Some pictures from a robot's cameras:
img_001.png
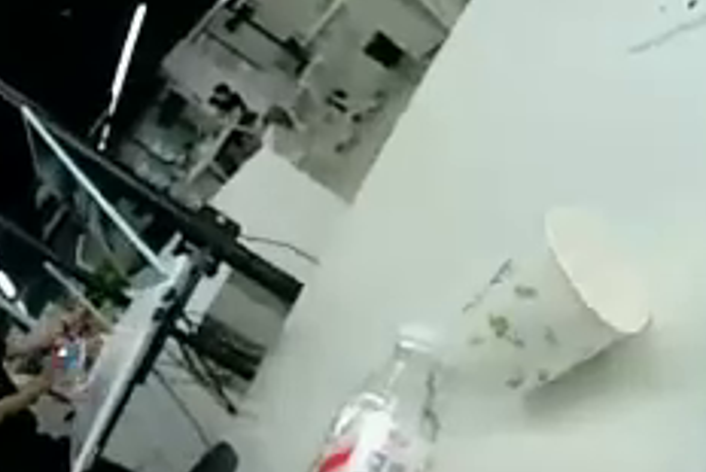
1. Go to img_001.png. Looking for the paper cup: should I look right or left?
right
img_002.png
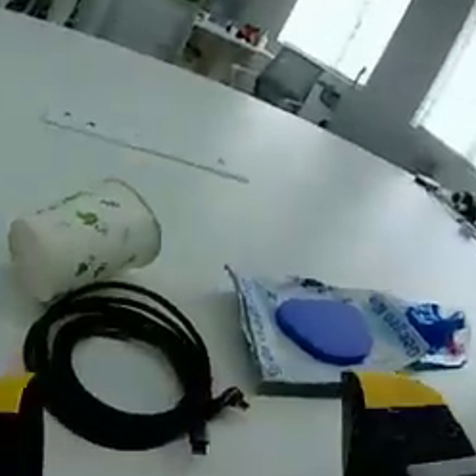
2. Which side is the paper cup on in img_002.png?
left
